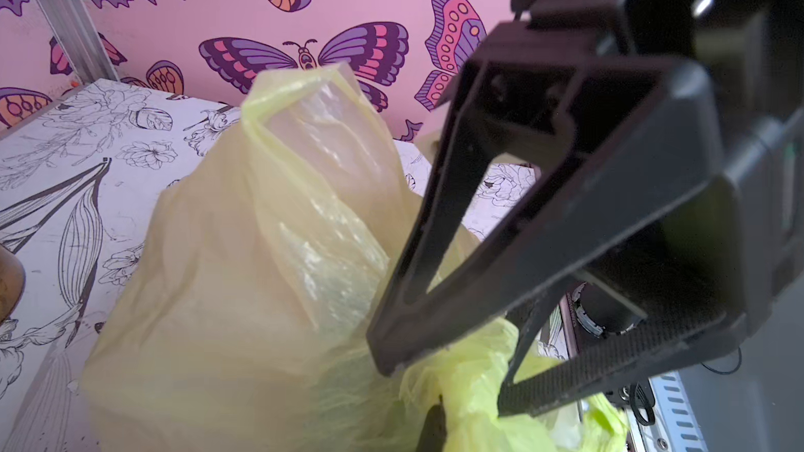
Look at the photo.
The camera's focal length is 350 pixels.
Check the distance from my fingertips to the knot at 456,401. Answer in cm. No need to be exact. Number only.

1

